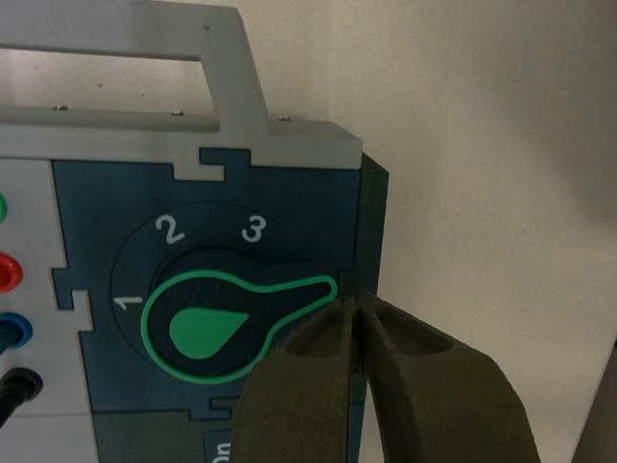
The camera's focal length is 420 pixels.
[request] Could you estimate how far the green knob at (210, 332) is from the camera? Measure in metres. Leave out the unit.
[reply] 0.137
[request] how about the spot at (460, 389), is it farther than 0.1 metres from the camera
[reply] no
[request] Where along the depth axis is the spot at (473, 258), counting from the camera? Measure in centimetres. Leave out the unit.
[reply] 25.6
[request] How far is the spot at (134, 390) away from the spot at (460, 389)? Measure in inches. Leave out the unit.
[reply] 5.4
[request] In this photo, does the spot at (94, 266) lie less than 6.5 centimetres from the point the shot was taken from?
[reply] no
